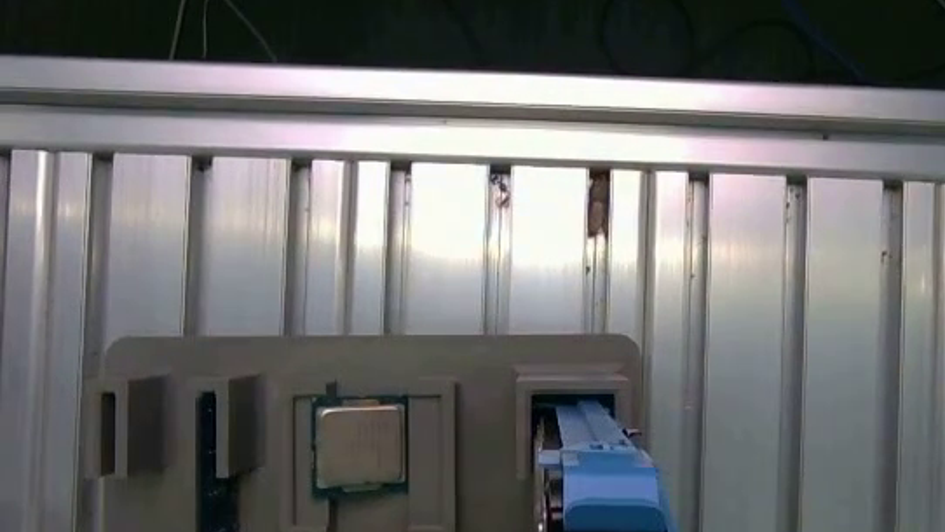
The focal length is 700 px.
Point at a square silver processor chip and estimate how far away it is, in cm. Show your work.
Position in the image: (358, 435)
Edge pixels: (314, 444), (403, 444)
Apparent span = 403 - 314 = 89 px
Real span: about 3.2 cm
Distance = focal length * real span / apparent span = 700 * 3.2 / 89 = 25.2 cm
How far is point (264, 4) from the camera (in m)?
1.12
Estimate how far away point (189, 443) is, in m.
0.26
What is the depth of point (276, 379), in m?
0.26
